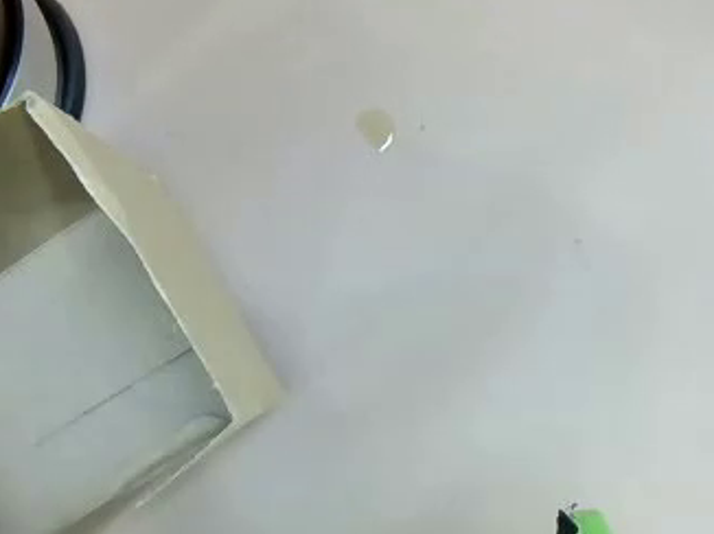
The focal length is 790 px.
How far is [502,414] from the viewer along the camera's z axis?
234 mm

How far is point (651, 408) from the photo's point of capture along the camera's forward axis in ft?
0.762

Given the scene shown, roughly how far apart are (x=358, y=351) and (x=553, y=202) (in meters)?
0.076

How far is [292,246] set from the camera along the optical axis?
9.58 inches

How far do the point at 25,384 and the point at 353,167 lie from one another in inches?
4.97

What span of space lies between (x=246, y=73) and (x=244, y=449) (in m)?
0.120

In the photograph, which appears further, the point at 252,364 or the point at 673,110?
the point at 673,110

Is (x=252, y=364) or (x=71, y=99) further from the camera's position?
(x=71, y=99)

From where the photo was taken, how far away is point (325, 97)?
0.821ft

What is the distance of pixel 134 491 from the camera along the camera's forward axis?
0.743 feet

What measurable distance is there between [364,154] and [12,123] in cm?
11.5

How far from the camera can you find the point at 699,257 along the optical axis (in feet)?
0.783

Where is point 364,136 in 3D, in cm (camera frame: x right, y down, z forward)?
(0.3, -4.1, 24.8)

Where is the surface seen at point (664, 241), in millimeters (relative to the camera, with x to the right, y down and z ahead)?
(97, -9, 240)

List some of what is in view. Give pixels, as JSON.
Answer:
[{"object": "small brown cardboard carrier", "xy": [150, 263]}]

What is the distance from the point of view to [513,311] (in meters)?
0.238

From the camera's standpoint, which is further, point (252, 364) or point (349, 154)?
point (349, 154)

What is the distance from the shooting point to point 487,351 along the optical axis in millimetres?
237
